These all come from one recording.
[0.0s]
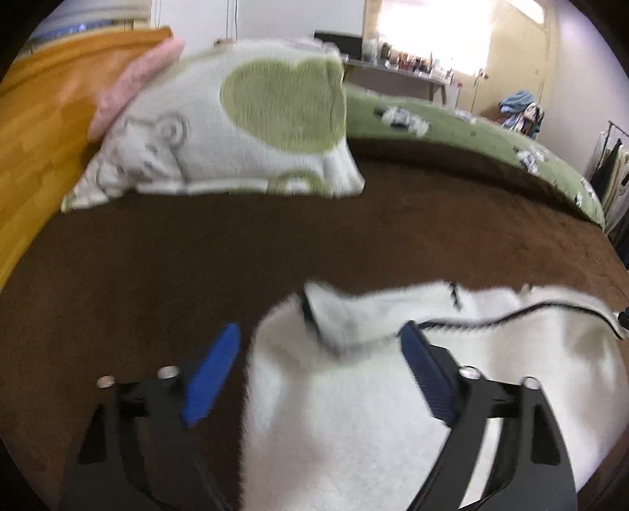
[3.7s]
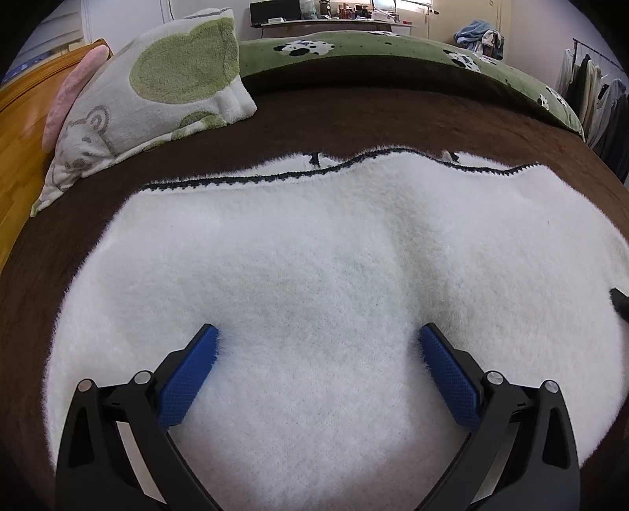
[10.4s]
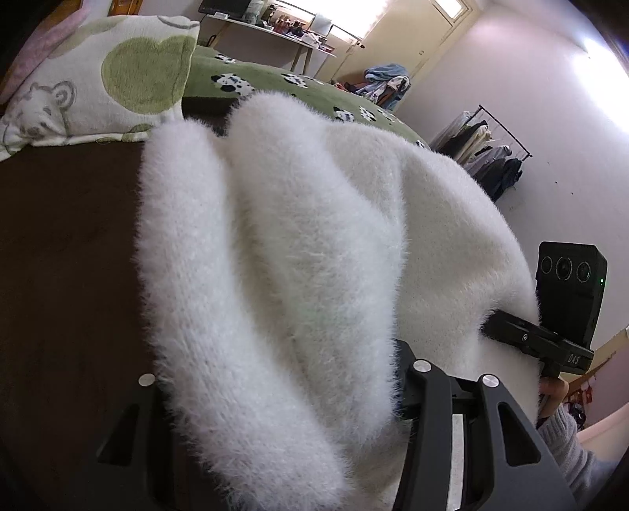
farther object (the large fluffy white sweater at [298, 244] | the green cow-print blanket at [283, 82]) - the green cow-print blanket
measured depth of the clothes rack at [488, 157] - 1276 mm
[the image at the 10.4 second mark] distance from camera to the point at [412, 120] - 2094 mm
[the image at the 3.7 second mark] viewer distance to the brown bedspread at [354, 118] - 312 mm
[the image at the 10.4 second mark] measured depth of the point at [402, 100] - 2172 mm
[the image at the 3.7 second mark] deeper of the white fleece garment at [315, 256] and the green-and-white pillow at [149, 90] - the green-and-white pillow
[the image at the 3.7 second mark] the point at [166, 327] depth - 114 mm
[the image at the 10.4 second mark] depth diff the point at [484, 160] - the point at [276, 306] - 1225 mm
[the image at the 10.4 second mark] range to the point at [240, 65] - 502 mm
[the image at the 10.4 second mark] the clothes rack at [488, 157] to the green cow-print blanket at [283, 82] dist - 1501 mm
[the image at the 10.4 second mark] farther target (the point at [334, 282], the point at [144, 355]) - the point at [144, 355]
